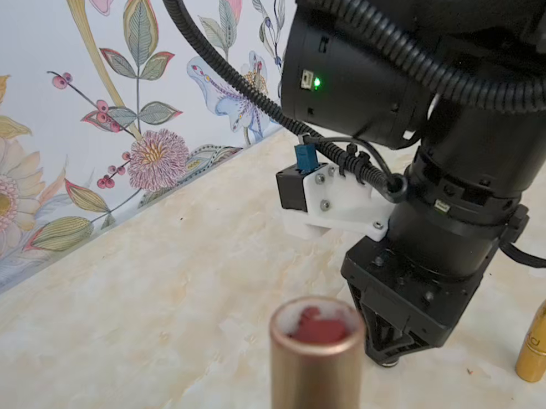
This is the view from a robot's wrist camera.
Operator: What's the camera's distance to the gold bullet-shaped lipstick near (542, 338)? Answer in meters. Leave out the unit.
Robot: 0.218
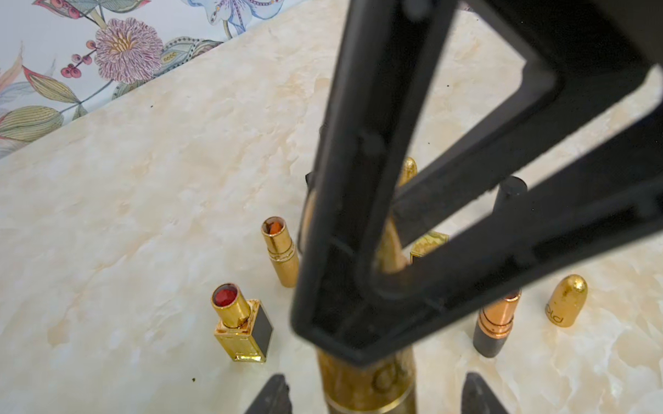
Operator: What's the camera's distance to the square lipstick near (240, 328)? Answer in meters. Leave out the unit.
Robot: 0.235
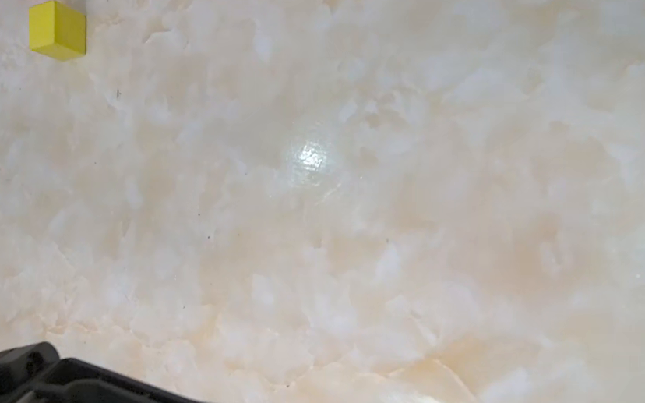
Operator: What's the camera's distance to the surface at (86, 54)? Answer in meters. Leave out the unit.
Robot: 0.404
